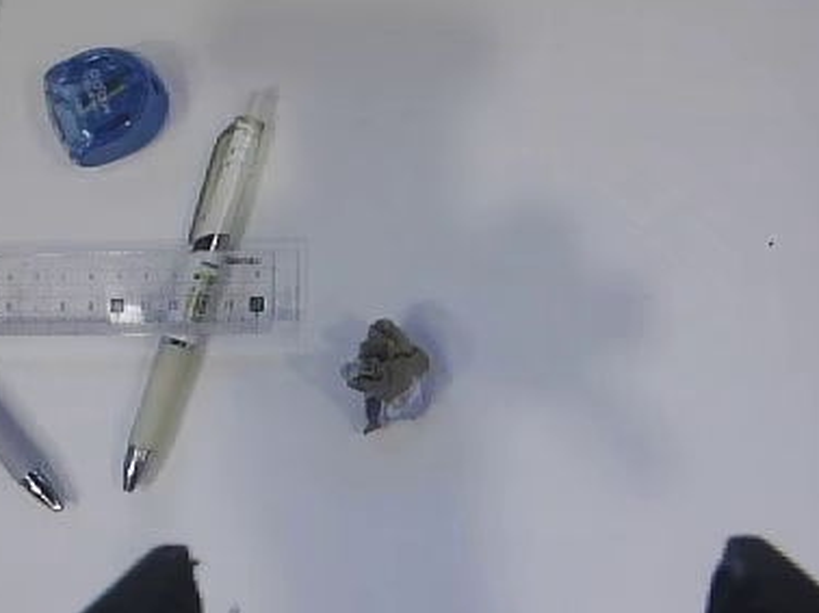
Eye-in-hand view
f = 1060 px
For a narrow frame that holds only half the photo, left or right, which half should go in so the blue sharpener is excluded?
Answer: right
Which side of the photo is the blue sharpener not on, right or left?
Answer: right
